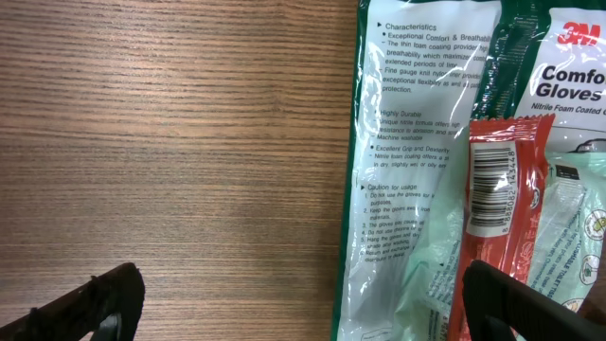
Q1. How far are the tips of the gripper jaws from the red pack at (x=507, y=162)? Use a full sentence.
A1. From the fingertips, the distance to the red pack at (x=507, y=162) comes to 8 cm.

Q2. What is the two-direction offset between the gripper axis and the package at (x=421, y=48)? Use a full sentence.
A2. Aligning the claw with the package at (x=421, y=48) in the gripper frame takes 5 cm right and 6 cm up.

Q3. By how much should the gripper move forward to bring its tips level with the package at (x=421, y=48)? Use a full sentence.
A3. The approach depth from the fingertips to the package at (x=421, y=48) is about 6 cm.

